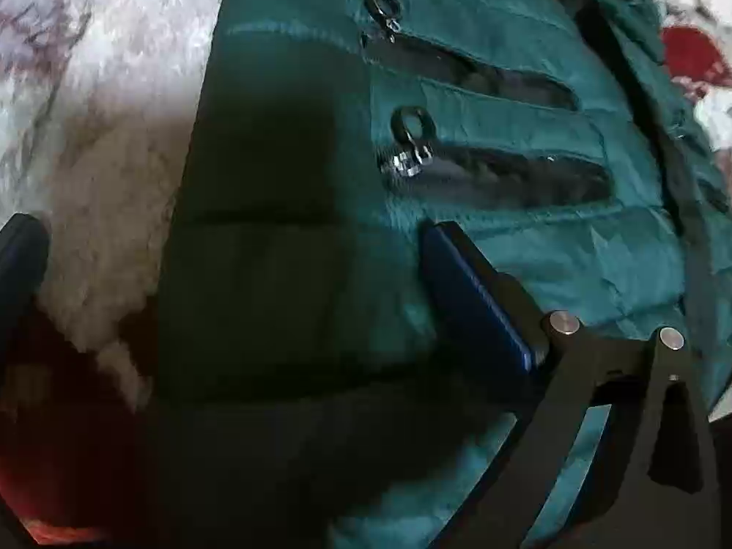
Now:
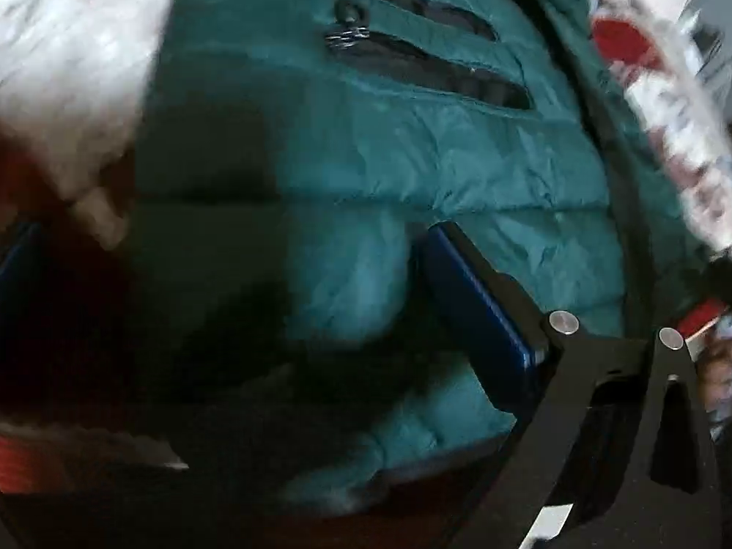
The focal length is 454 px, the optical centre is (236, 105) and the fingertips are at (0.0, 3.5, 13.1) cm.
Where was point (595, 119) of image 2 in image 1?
[673, 186]
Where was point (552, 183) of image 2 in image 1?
[625, 291]
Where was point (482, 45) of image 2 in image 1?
[561, 121]
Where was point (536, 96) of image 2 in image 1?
[618, 179]
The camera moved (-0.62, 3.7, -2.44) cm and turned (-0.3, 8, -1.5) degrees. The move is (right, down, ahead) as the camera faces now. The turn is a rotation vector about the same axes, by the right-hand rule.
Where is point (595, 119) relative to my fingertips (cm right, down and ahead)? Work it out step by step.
In image 1: (673, 186)
Lens distortion: too large to triangulate
Estimated depth ~ 19.9 cm
Right of the camera ~ 20.5 cm
Down from the camera ~ 0.8 cm
Offset = (right, down, depth) - fingertips = (20.5, 0.8, 19.9) - (0.0, 3.5, 13.1) = (20.5, -2.7, 6.8) cm
Would closing now pinch that exact spot? no
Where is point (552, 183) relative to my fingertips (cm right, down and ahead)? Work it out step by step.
In image 1: (625, 291)
Lens distortion: too large to triangulate
Estimated depth ~ 15.2 cm
Right of the camera ~ 13.0 cm
Down from the camera ~ 3.2 cm
Offset = (right, down, depth) - fingertips = (13.0, 3.2, 15.2) - (0.0, 3.5, 13.1) = (13.0, -0.3, 2.1) cm
Would closing now pinch that exact spot? no
